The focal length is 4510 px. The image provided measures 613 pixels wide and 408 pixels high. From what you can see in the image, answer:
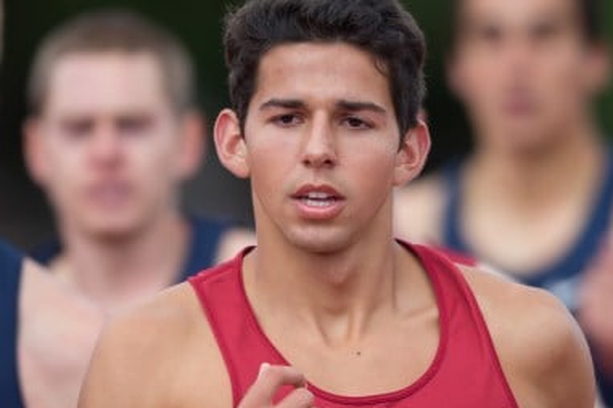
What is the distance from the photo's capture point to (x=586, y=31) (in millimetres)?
14380

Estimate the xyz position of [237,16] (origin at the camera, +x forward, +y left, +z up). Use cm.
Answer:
(780, 12, 32)

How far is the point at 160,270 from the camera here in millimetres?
12501

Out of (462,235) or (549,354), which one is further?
(462,235)

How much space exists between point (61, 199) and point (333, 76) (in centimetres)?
548

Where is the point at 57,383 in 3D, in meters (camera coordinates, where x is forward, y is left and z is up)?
(8.94, 0.49, -0.36)

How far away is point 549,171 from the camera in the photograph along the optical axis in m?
14.1

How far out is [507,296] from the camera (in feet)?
25.6

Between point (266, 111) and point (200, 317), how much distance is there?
372 mm

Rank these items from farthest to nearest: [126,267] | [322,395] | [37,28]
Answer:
[37,28], [126,267], [322,395]

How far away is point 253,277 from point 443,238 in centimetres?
637

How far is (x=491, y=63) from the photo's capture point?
46.2 ft

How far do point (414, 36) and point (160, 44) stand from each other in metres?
6.01

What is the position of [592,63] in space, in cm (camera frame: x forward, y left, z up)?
(1443, -92, 45)

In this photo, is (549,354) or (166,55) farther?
(166,55)

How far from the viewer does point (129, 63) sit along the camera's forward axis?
43.2ft

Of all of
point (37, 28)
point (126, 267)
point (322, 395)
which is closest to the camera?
point (322, 395)

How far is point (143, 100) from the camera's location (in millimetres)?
12983

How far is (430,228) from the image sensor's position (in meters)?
14.2

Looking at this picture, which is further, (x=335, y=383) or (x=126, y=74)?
(x=126, y=74)

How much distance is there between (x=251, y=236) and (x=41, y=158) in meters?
1.91

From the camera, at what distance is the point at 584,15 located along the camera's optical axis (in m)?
14.5

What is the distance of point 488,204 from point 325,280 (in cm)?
670
